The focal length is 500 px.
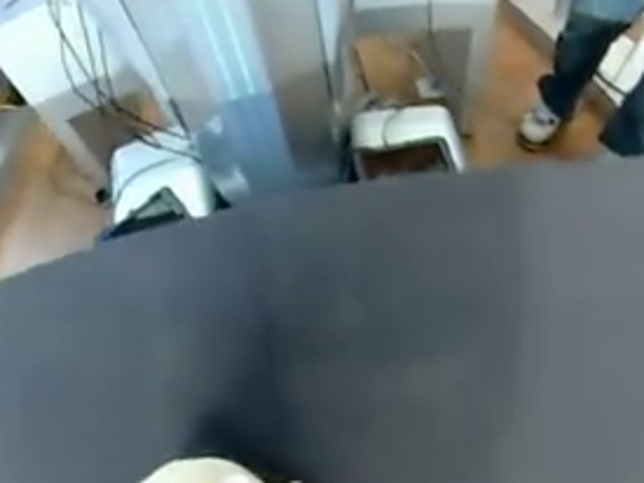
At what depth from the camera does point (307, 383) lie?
33.0 centimetres

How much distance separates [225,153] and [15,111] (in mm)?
1578

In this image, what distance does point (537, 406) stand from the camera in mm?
301

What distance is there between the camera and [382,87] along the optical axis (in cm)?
157.9

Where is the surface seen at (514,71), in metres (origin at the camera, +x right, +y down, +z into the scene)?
(0.639, -0.620, 1.562)

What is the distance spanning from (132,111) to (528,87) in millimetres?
1201

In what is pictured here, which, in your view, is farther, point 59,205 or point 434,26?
point 59,205

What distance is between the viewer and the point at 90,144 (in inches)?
47.99

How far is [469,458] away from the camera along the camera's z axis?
0.29m

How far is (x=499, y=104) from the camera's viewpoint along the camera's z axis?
4.866ft

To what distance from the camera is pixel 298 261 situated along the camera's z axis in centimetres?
38.2

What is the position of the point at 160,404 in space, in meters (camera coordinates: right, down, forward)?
(-0.120, 0.114, 0.335)

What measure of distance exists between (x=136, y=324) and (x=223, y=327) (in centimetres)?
7.5

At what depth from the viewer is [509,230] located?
0.38 metres

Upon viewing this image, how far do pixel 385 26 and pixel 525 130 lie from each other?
55.6 cm

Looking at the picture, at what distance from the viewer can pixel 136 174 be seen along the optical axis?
1.05 m

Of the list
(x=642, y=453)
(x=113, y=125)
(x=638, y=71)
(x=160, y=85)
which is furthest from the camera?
(x=638, y=71)

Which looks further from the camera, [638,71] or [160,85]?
[638,71]

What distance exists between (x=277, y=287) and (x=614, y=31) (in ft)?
3.63

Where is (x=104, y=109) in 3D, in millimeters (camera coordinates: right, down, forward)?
(-513, -347, 1096)

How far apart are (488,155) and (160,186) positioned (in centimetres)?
90.1

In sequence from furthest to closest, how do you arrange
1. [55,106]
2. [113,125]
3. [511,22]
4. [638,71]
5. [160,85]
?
1. [511,22]
2. [638,71]
3. [113,125]
4. [55,106]
5. [160,85]

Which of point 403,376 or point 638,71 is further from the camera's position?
point 638,71
